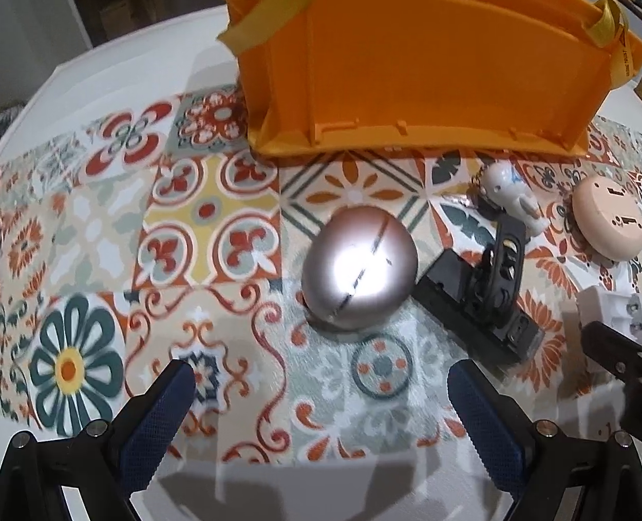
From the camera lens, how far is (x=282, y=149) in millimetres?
185

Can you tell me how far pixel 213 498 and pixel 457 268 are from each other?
164 millimetres

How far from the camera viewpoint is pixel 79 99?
28.0 centimetres

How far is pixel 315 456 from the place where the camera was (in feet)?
0.410

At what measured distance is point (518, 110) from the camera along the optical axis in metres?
0.178

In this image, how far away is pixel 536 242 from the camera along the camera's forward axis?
17.4 cm

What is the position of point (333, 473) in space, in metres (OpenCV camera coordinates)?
(0.006, 0.097, 0.121)

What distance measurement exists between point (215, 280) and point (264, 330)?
4.0 cm

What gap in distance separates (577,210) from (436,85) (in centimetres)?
13.2

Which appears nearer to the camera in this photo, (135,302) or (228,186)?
(135,302)

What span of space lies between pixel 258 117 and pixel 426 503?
24.8 cm

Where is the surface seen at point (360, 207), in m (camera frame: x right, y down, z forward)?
(0.019, -0.027, 0.155)

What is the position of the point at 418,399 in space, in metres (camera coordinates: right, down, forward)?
(0.047, 0.066, 0.136)

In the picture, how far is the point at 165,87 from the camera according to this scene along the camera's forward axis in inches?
10.28

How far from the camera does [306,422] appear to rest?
0.434 feet

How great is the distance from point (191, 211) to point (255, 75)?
9.4cm

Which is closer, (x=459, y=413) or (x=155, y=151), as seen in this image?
(x=459, y=413)

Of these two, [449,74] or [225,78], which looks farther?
[225,78]

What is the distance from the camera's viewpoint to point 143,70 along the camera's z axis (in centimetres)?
29.0

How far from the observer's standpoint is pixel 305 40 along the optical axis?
0.126m

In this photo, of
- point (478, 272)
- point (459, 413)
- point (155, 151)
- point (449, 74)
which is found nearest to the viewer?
point (459, 413)

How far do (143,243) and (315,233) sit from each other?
4.26 inches

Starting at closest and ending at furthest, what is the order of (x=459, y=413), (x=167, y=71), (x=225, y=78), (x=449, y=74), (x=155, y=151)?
(x=459, y=413), (x=449, y=74), (x=155, y=151), (x=225, y=78), (x=167, y=71)
